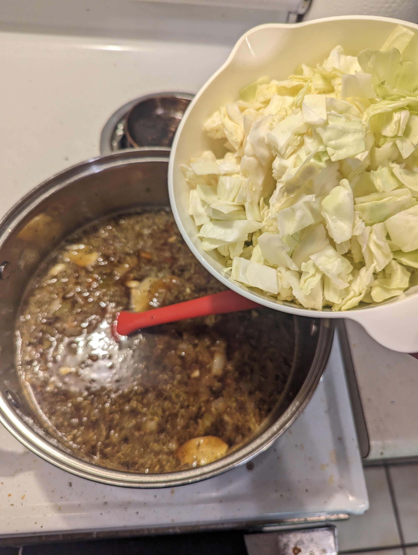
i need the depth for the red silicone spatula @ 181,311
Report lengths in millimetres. Roughly 333 mm
